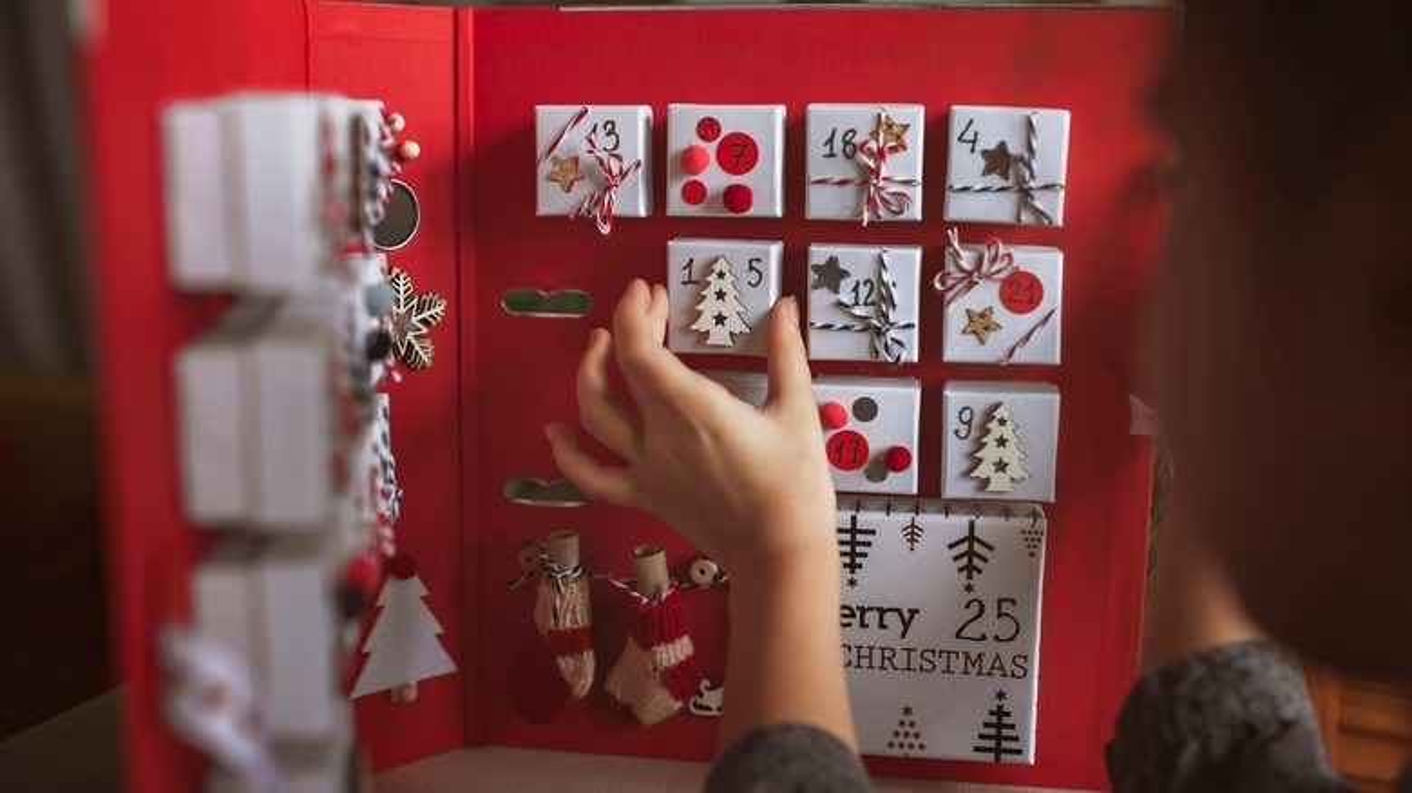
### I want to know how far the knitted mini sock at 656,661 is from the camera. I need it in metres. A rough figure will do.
0.88

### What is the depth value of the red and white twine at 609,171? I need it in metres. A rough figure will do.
0.86

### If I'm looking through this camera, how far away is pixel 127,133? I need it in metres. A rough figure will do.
0.60

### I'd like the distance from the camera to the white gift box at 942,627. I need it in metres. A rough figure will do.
0.87

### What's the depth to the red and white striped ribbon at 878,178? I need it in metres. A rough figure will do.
0.85

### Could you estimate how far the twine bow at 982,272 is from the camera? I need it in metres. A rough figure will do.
0.85

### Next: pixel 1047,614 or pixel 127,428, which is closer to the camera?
pixel 127,428

